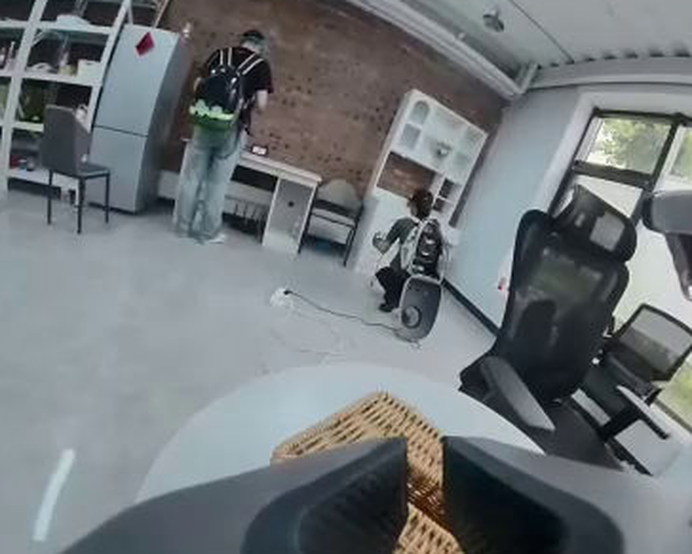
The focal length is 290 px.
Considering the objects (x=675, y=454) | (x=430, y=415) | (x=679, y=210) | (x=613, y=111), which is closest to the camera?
(x=679, y=210)

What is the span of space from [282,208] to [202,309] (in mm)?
1609

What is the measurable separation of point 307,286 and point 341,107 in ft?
6.180

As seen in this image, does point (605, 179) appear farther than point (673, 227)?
Yes

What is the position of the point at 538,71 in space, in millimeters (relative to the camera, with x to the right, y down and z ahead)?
(1981, -2384, 2351)

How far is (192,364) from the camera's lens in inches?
47.83

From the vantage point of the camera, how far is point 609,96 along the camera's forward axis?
1.660 m

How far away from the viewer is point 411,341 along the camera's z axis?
193.4 cm

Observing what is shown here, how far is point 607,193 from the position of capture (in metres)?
1.850

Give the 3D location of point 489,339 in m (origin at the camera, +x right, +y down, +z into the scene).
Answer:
(1.282, 0.576, 2.336)

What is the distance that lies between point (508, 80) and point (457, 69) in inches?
23.55

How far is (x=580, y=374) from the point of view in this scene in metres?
0.769

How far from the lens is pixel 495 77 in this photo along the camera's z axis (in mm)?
2474

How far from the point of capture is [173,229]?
2.397m

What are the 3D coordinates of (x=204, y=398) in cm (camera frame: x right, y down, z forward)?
(-57.2, 46.0, 107.5)

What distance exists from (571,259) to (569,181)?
7.655 feet

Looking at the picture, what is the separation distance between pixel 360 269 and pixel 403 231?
82.3 centimetres

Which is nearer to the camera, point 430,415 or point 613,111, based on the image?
point 430,415

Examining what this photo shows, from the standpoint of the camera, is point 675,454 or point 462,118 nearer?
point 675,454

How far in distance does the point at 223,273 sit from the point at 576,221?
6.760 ft

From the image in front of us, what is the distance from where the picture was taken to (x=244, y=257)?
237.0cm

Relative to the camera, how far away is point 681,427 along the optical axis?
856 mm

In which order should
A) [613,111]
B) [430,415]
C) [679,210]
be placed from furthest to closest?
[613,111] → [430,415] → [679,210]
